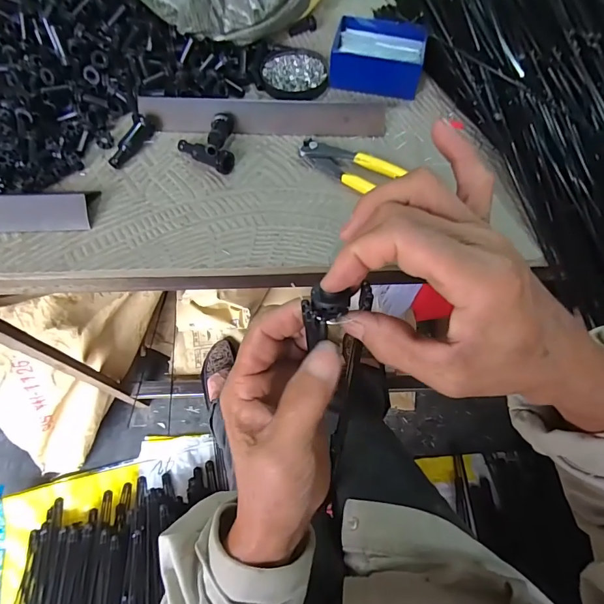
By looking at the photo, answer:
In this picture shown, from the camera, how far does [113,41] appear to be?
455mm

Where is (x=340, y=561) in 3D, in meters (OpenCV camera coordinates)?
(0.045, 0.301, 0.453)

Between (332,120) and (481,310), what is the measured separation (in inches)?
14.83

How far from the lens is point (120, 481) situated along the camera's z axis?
1.031 metres

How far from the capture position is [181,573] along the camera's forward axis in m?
0.224

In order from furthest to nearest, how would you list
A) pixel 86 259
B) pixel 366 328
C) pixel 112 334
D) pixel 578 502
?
pixel 112 334 → pixel 86 259 → pixel 578 502 → pixel 366 328

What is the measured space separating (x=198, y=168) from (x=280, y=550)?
1.240 feet

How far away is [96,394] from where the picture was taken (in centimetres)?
91.8

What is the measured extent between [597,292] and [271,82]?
0.431 m

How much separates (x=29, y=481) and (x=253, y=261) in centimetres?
110.3

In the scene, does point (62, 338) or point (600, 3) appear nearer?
point (600, 3)

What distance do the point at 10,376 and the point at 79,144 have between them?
55.9 centimetres

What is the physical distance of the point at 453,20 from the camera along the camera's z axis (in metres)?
0.471

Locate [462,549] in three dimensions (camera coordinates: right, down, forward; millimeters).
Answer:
(171, 263, 415)

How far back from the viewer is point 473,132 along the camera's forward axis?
471 mm

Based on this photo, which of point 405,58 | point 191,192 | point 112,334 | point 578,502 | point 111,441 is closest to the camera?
point 578,502

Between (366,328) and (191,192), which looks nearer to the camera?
(366,328)

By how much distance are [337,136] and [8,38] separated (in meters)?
0.414

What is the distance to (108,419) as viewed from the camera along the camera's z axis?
42.06 inches

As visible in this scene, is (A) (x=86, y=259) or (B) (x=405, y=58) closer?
(A) (x=86, y=259)

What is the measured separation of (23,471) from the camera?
106.5cm

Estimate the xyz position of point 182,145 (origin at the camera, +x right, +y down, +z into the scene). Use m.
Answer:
(-0.133, -0.175, 0.434)

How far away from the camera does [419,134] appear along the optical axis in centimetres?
46.4
